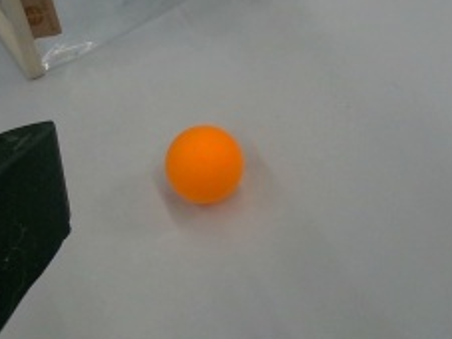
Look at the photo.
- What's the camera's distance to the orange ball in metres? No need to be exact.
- 0.21 metres
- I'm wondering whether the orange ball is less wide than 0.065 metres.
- yes
